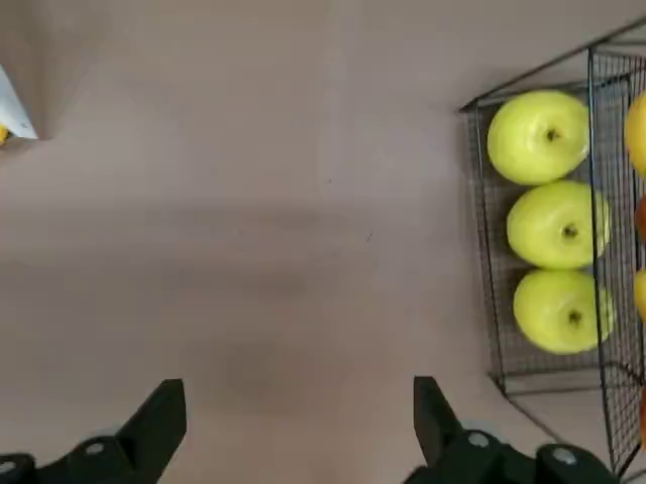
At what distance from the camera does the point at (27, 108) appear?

Approximately 23.4 inches.

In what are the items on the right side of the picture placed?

In a black wire basket

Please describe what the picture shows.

The picture shows a black wire basket holding three green apples and other partly visible yellow and reddish fruit on a pale surface, with two black gripper fingers at the bottom edge and part of a white object at the left edge.

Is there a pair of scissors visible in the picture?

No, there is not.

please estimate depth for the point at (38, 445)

Approximately 26.5 inches.

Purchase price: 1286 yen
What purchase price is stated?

The stated purchase price is 1286 yen.

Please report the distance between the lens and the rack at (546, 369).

Approximately 22.4 inches.

